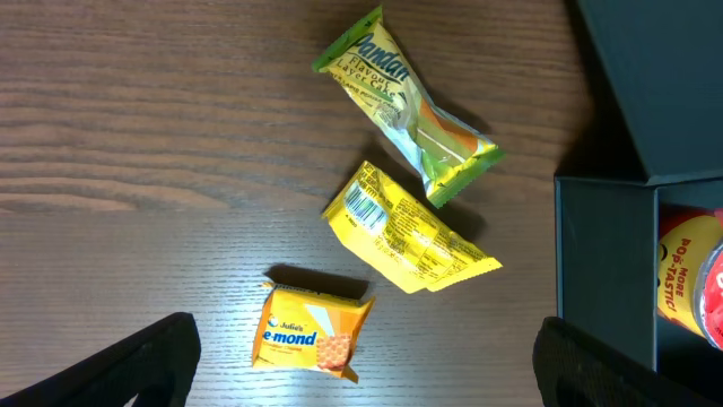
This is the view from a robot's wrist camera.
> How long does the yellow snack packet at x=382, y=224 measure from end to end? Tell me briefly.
I make the yellow snack packet at x=382, y=224 about 96 mm.
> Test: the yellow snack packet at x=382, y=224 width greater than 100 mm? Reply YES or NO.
NO
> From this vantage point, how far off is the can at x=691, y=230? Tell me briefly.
I'd say 191 mm.
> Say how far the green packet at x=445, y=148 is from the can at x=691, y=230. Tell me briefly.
approx 136 mm
